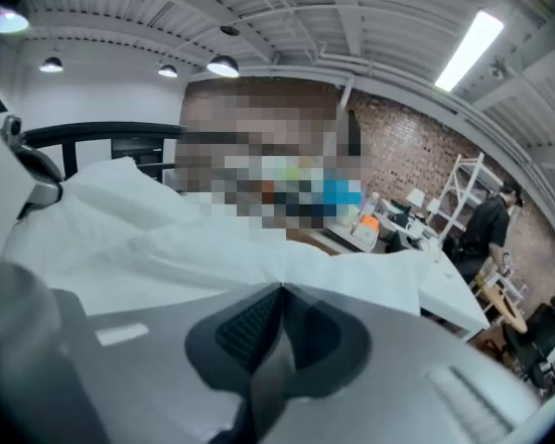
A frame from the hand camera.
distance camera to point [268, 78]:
2.5 metres.
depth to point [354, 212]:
0.7 metres.
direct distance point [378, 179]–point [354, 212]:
2.1 metres.
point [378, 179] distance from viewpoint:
2.2 metres.
